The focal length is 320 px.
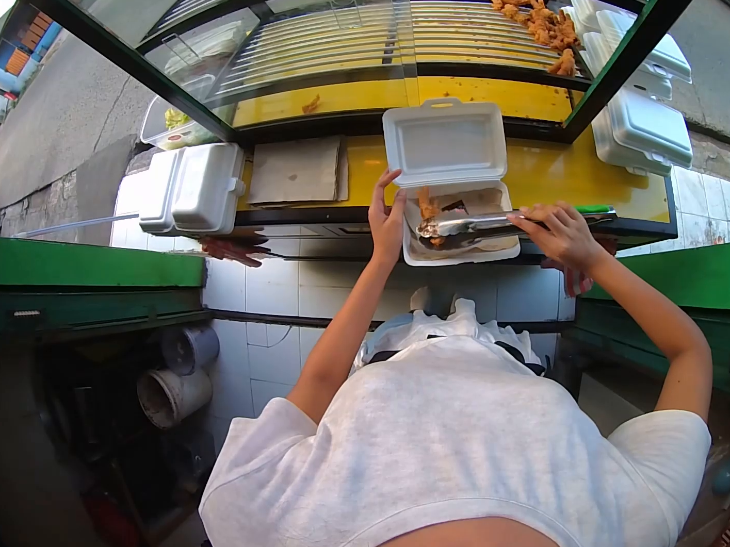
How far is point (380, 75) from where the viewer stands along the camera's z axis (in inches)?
22.06

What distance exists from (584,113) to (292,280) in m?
1.30

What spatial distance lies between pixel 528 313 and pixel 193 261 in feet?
5.19

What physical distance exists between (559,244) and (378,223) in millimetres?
256

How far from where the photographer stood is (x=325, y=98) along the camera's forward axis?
1.718ft

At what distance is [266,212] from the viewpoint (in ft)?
1.97

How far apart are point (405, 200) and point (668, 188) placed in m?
0.56

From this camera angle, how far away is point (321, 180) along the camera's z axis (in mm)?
556

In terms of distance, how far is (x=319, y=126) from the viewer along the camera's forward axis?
1.816ft

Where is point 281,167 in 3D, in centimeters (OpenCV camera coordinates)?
(-16.7, -20.4, 58.1)

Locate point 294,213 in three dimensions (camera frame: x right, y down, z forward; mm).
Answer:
(-135, -112, 588)

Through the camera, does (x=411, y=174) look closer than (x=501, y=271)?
Yes

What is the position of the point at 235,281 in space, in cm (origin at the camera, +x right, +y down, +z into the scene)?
(-65.5, 4.1, 151.6)

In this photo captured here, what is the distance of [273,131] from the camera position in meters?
0.57

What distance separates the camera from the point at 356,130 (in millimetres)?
545

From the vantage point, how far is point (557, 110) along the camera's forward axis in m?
0.44

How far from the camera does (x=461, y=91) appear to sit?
1.590 ft

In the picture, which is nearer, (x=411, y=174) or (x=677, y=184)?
(x=411, y=174)

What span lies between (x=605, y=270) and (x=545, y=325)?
3.398ft

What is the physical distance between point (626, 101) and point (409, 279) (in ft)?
3.74
